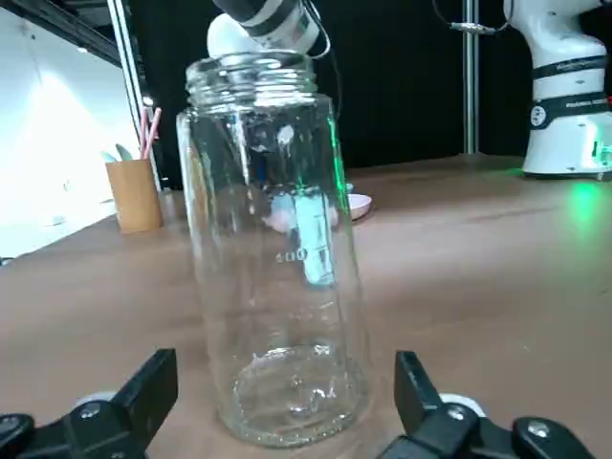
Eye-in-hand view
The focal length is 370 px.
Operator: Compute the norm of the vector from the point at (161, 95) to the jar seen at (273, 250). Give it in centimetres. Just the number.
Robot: 119.4
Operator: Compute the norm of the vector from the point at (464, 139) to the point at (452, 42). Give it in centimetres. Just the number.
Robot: 33.6
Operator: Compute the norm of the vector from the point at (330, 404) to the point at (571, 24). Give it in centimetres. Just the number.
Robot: 81.6
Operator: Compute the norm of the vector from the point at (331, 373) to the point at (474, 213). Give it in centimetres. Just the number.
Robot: 43.8
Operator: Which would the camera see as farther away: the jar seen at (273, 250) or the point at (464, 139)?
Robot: point at (464, 139)
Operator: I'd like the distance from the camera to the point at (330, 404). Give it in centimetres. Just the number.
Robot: 17.5
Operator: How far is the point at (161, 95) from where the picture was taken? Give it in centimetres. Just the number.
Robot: 116.6
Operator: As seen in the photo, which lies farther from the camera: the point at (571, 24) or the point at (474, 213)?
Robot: point at (571, 24)
